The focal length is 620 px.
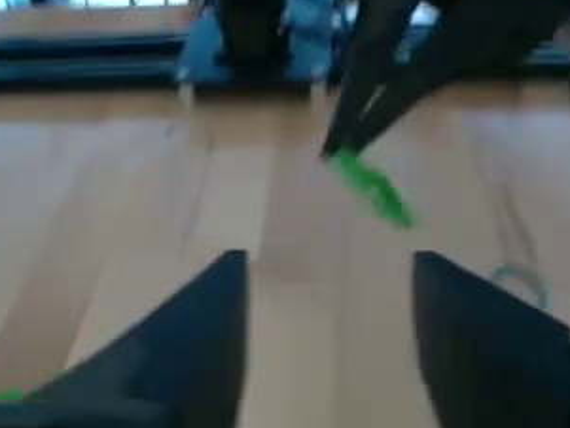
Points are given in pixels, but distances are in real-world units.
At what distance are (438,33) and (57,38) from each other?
462mm

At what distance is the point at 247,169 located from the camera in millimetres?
426

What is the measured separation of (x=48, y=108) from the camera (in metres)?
0.501

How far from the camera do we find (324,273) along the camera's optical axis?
35.5 cm

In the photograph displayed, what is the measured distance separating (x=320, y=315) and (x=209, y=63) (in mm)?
246

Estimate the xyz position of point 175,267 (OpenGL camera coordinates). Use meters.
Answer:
(-0.066, -0.032, -0.365)

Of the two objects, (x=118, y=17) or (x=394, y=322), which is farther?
(x=118, y=17)

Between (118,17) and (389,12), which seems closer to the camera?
(389,12)

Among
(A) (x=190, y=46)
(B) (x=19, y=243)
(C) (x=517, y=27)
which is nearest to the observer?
(C) (x=517, y=27)

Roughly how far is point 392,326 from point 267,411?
79mm

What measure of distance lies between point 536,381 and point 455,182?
34.8cm

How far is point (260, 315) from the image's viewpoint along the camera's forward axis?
336mm

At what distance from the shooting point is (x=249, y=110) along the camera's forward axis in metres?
0.479

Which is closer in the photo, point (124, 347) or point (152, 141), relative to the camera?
point (124, 347)

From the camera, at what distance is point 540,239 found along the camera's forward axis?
36.3cm

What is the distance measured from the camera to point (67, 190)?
0.423 meters

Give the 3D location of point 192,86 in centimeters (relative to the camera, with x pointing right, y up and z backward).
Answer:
(-7.5, 10.2, -48.0)

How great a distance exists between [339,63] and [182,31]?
6.40 inches

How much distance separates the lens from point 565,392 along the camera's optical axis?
0.063m

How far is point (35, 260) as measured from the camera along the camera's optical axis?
376 mm

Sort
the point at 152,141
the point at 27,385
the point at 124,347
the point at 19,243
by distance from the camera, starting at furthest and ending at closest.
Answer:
the point at 152,141
the point at 19,243
the point at 27,385
the point at 124,347

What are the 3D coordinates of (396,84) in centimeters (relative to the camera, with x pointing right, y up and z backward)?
(3.6, 4.2, -19.9)

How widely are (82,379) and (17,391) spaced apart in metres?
0.283
